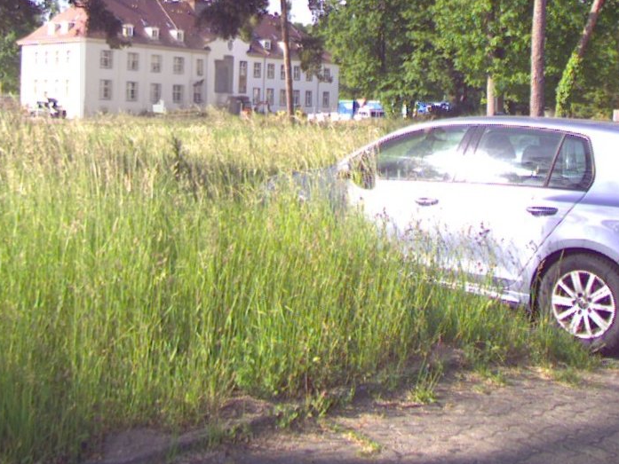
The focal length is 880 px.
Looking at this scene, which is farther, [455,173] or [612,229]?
[455,173]

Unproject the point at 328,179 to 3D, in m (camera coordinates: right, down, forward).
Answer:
(0.11, -0.33, 5.68)

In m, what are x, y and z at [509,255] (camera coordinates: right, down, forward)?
(1.34, 0.14, 6.21)

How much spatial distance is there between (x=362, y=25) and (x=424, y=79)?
23.6 feet

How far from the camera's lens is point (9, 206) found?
13.1 ft

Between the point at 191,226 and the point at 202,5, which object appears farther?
the point at 202,5

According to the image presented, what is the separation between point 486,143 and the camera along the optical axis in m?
6.64

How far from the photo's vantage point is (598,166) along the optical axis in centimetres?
604

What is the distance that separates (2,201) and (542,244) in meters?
3.57

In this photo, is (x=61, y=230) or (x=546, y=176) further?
(x=546, y=176)

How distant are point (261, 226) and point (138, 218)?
0.96m

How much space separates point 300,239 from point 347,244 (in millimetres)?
290

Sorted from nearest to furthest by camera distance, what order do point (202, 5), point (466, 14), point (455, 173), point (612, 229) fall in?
point (612, 229)
point (455, 173)
point (202, 5)
point (466, 14)

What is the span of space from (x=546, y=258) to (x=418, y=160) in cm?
106

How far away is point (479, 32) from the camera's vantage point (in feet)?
178

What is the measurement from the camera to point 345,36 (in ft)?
256

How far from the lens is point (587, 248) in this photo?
6.05 meters

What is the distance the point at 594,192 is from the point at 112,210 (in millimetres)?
3168

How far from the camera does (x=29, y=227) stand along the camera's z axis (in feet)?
13.8

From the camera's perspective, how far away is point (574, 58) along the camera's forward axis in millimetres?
53229

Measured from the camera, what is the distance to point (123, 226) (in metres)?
4.69

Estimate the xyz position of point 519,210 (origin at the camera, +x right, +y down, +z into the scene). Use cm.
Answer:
(127, -14, 556)

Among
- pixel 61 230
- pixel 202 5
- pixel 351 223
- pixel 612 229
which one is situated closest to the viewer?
pixel 61 230
